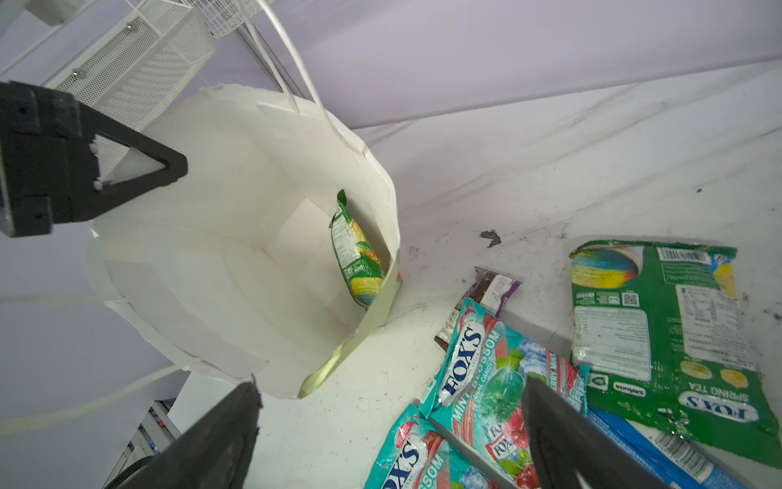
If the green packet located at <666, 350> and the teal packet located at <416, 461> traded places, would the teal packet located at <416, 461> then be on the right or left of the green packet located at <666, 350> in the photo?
Right
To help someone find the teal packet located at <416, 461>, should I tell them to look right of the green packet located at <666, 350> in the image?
No
